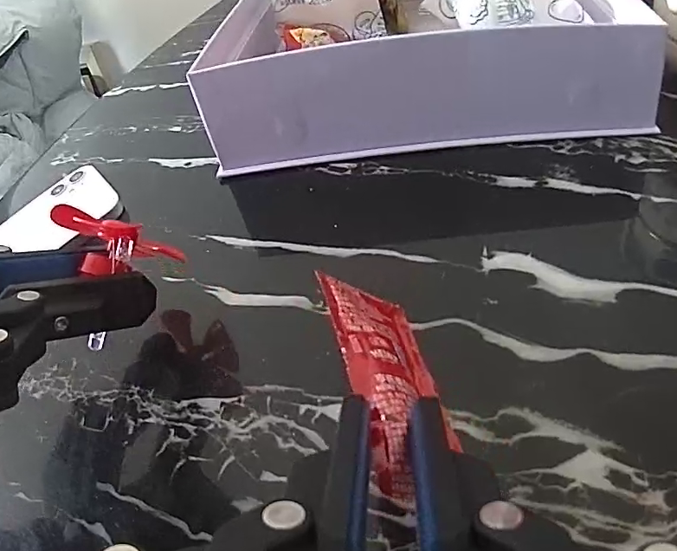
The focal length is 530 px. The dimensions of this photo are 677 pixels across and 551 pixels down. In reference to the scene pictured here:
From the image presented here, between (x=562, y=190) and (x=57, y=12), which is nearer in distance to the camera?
(x=562, y=190)

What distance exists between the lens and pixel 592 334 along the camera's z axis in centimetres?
16.0

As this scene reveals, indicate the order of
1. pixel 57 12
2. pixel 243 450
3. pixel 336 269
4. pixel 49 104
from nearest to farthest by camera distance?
pixel 243 450 < pixel 336 269 < pixel 57 12 < pixel 49 104

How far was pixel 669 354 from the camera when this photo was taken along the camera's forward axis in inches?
5.79

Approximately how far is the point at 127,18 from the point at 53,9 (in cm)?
14.1

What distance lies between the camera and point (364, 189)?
235mm

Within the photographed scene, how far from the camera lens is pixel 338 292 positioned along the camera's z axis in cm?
16.8

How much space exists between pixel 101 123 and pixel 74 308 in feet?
0.866

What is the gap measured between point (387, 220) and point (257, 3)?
21.1 centimetres

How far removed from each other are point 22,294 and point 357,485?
11.2cm

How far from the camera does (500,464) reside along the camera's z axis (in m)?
0.139

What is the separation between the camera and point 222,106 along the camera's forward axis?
0.235 meters

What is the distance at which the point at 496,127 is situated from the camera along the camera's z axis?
23.3 centimetres

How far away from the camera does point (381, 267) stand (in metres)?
0.201

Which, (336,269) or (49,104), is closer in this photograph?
(336,269)

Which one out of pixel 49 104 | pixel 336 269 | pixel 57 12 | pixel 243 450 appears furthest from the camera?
pixel 49 104

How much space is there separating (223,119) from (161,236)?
0.204ft

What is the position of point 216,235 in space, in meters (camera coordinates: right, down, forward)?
(-0.055, -0.018, 0.236)

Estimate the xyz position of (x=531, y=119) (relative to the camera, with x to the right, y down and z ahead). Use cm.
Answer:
(8.8, -7.3, 22.8)

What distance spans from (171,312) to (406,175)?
0.388 ft

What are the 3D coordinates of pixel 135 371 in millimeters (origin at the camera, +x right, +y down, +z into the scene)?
(-78, 36, 191)

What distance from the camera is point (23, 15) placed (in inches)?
27.43
